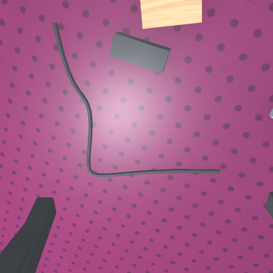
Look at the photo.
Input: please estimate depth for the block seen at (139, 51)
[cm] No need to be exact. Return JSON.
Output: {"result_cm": 32}
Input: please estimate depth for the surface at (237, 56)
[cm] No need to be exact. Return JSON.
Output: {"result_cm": 32}
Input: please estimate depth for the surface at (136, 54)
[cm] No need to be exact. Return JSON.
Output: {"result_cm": 33}
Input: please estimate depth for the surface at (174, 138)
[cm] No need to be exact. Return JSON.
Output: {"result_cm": 39}
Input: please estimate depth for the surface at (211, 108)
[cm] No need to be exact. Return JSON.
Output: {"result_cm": 35}
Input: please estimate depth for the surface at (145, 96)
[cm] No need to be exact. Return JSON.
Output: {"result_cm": 37}
